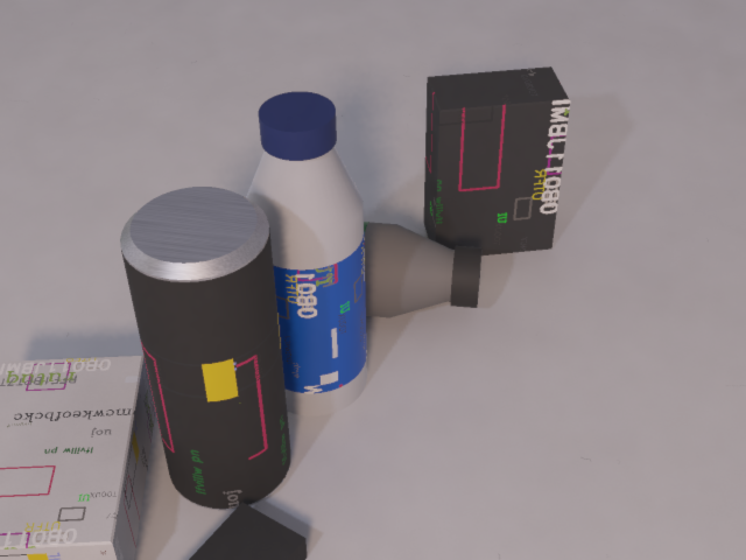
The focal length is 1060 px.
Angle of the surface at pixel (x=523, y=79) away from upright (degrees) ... 90
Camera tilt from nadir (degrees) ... 50
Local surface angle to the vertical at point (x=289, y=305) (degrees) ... 0
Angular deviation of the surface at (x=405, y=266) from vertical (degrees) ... 44
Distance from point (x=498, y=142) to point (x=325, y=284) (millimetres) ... 140
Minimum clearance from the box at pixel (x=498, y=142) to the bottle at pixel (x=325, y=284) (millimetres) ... 81
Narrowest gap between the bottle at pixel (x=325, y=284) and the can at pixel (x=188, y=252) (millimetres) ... 13
